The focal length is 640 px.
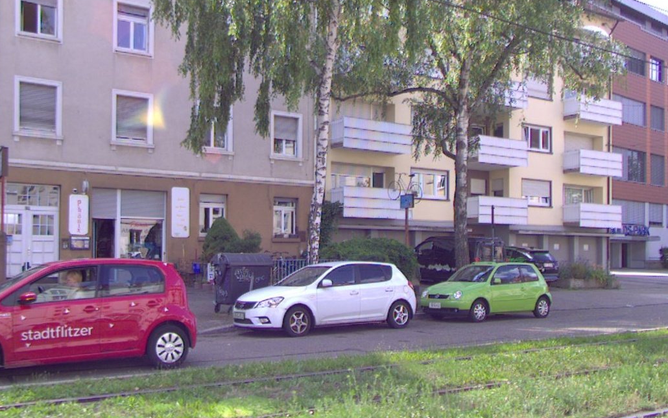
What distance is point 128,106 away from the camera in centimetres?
2286

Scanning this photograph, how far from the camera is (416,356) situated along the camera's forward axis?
329 inches

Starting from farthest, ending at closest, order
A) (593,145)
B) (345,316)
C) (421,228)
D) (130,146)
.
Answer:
(593,145) > (421,228) > (130,146) > (345,316)

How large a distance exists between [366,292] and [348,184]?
44.4 feet

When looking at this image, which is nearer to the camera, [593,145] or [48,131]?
[48,131]

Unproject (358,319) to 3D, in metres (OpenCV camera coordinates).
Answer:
(0.54, 2.47, 14.77)

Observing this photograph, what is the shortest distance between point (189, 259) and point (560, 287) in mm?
14165

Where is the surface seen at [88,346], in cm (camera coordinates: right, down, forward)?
(-311, 168, 780)

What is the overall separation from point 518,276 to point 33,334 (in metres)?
12.7

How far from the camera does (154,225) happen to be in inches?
963

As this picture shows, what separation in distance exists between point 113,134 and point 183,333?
15721 mm

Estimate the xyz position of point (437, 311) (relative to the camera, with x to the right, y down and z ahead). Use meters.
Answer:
(2.70, 2.59, 17.01)

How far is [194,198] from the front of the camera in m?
24.1

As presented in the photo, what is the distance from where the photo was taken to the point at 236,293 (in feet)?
43.2

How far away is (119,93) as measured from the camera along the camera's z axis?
74.5 ft

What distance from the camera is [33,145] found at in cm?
2076

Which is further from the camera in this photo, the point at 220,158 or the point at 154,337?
the point at 220,158

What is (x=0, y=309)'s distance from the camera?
7.26 meters

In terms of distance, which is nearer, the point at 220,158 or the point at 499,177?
the point at 220,158

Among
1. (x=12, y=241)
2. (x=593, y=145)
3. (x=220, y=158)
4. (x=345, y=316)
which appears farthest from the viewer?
(x=593, y=145)

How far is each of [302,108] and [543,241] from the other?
16.3m

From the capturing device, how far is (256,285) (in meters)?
13.0

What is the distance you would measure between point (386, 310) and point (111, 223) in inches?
492
